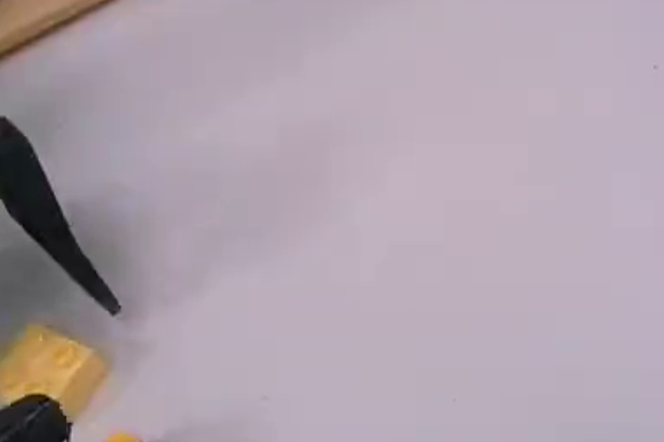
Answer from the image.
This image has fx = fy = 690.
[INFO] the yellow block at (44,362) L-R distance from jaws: left 14 centimeters
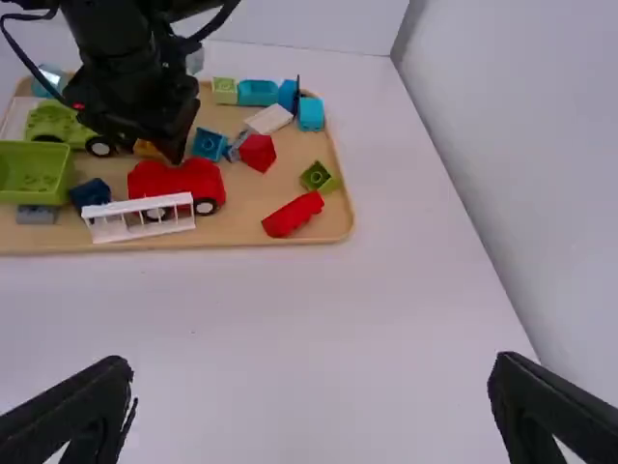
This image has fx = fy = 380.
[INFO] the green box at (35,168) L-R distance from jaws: left 27 centimeters
